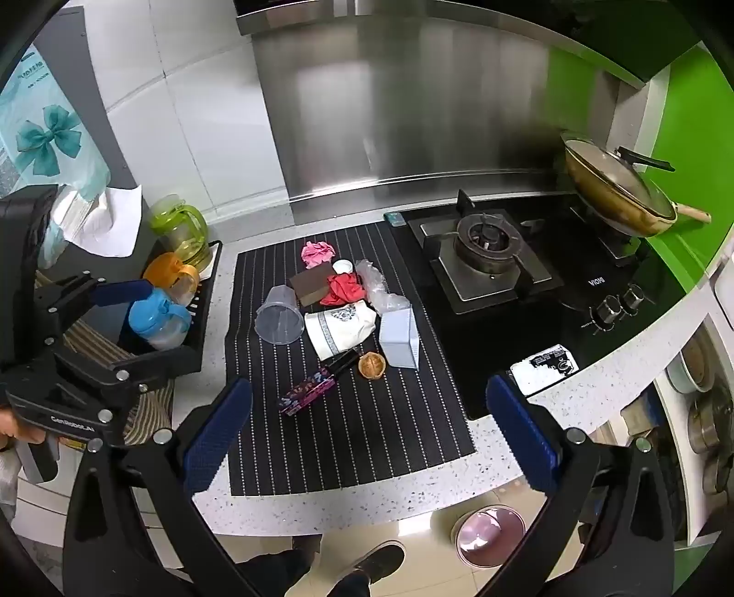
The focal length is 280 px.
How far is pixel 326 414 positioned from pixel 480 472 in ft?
0.662

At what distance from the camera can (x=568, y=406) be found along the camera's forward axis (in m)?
0.294

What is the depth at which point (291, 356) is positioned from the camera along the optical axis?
1.240 feet

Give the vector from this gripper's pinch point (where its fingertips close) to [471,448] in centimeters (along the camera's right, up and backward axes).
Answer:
(12.2, -14.2, -15.5)

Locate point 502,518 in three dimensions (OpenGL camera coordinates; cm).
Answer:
(44.3, -72.3, -63.2)

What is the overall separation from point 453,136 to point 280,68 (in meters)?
0.352

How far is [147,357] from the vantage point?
0.368ft

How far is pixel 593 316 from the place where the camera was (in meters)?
0.365

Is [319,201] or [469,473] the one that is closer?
[469,473]

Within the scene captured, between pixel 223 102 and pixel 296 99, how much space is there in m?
0.126

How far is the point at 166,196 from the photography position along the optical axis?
0.409m

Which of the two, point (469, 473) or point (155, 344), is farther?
point (155, 344)

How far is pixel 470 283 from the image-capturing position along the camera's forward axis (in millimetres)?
420

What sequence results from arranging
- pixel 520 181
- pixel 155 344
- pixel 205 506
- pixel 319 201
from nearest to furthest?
pixel 205 506
pixel 155 344
pixel 319 201
pixel 520 181

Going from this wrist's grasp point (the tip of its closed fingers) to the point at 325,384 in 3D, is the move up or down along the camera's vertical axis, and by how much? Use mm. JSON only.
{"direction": "down", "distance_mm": 68}

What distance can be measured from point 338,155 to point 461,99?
26.6 cm

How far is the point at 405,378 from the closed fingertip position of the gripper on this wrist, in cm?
23.4

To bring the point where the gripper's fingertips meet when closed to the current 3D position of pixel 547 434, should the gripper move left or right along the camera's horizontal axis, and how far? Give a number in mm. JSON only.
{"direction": "right", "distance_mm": 53}

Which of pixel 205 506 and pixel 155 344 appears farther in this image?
pixel 155 344

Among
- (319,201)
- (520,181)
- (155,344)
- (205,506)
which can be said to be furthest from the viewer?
(520,181)

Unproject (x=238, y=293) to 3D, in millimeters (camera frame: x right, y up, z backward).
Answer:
(-226, 8, -458)

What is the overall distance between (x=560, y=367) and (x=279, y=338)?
0.399 m

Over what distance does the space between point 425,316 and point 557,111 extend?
0.589 metres

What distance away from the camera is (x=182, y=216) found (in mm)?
413

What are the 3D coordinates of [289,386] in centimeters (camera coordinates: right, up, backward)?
(-10.2, -11.7, -35.0)

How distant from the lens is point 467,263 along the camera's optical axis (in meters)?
0.441

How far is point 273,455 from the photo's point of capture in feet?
0.959
